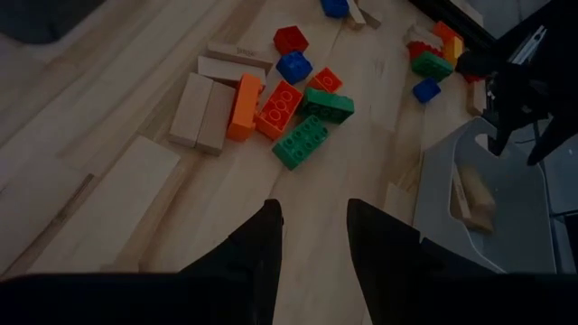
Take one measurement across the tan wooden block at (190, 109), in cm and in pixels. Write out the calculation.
True span: about 2.4 cm
Endpoints: (179, 106), (203, 114)
Span in pixels = sqrt((203 - 179)^2 + (114 - 106)^2) = 25 px
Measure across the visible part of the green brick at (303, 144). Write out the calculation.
True span: about 2.9 cm
Endpoints: (293, 131), (310, 152)
Span in pixels = sqrt((310 - 293)^2 + (152 - 131)^2) = 27 px
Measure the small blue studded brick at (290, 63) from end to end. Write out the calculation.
True span: about 3.7 cm
Endpoints: (284, 55), (303, 79)
Span in pixels = sqrt((303 - 284)^2 + (79 - 55)^2) = 31 px
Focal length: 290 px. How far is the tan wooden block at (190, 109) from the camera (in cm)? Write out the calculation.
Distance = focal length * true span / span in pixels = 290 * 2.4 / 25 = 27.8 cm
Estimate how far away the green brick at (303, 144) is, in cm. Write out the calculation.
Distance = focal length * true span / span in pixels = 290 * 2.9 / 27 = 31.1 cm
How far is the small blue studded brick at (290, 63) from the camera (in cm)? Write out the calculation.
Distance = focal length * true span / span in pixels = 290 * 3.7 / 31 = 34.6 cm
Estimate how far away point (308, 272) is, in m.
0.29
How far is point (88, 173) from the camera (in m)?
0.24
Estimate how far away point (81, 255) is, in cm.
21.8
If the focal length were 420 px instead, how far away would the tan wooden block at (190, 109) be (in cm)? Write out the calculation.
Distance = focal length * true span / span in pixels = 420 * 2.4 / 25 = 40.3 cm
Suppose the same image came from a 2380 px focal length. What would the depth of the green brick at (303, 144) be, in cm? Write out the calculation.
Distance = focal length * true span / span in pixels = 2380 * 2.9 / 27 = 255.6 cm
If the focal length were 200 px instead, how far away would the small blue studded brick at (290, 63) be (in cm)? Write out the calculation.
Distance = focal length * true span / span in pixels = 200 * 3.7 / 31 = 23.9 cm
